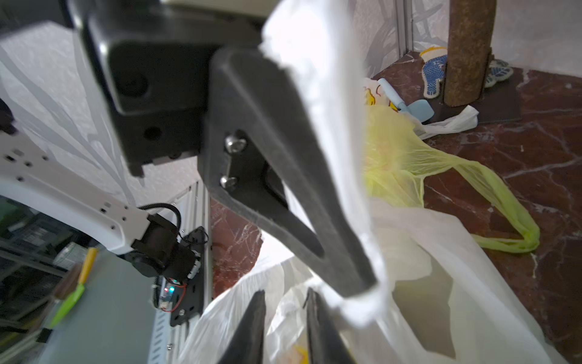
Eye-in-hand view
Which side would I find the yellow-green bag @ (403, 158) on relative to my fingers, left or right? right
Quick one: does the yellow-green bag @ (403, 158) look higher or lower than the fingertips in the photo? higher
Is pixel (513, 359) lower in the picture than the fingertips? yes
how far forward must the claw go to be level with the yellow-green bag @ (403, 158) 23.0cm
